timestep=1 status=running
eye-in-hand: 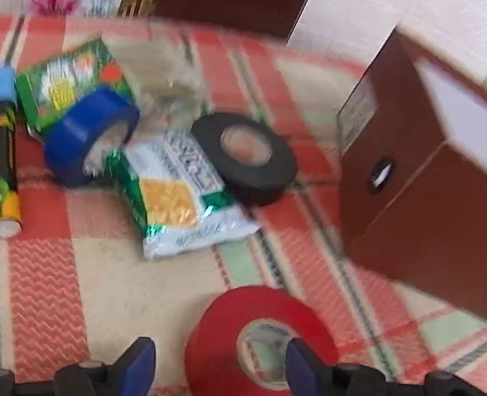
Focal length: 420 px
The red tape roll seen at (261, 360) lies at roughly 17.3 cm from the camera.
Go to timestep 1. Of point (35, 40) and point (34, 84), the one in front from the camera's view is point (34, 84).
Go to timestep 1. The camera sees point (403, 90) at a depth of 26.0 cm.
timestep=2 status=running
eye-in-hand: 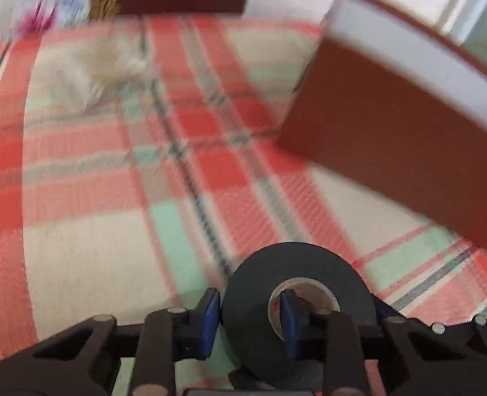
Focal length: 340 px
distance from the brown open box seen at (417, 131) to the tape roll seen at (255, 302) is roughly 15.7 cm
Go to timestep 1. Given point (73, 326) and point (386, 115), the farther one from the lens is point (386, 115).
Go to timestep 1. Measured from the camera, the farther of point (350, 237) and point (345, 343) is point (350, 237).
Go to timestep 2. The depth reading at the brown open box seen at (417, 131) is 20.3 cm.
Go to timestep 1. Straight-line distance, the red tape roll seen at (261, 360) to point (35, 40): 28.9 cm.
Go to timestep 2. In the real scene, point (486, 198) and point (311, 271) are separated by 17.5 cm, point to point.
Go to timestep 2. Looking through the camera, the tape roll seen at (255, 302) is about 14.4 cm away.
